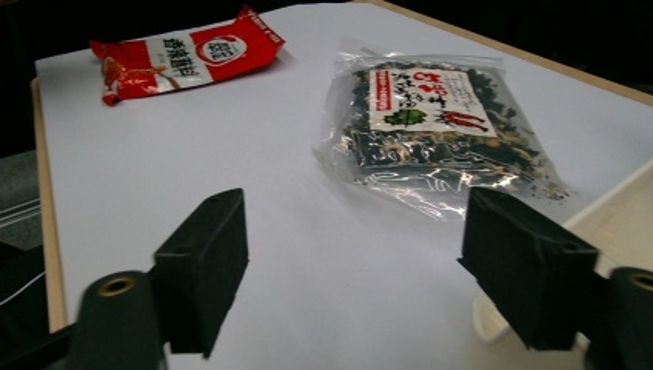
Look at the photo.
Query: What's the depth to point [174, 62]? Report lengths in cm.
Result: Maybe 40.5 centimetres.
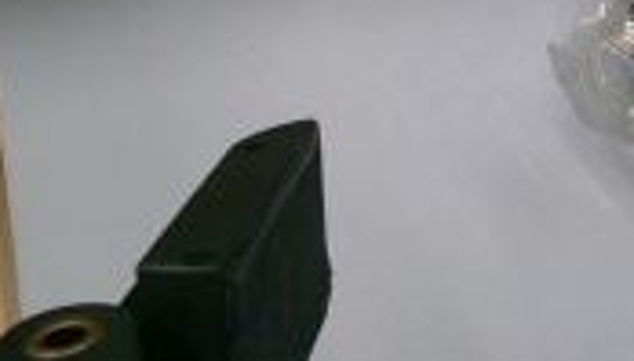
Query: What's the depth to point [282, 100]? Report lengths in cm.
Result: Maybe 27.9 centimetres.
